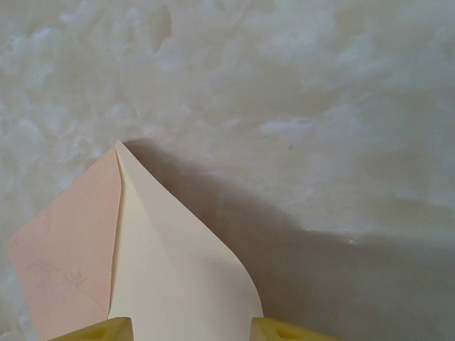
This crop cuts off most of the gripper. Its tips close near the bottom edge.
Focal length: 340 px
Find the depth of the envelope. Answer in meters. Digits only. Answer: 0.170
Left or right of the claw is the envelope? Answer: left
